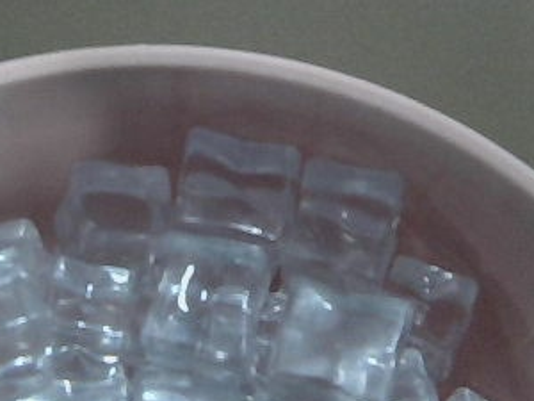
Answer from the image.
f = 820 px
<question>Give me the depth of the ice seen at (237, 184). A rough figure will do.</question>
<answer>~0.17 m.</answer>
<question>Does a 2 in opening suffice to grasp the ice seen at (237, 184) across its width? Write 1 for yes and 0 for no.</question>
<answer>1</answer>
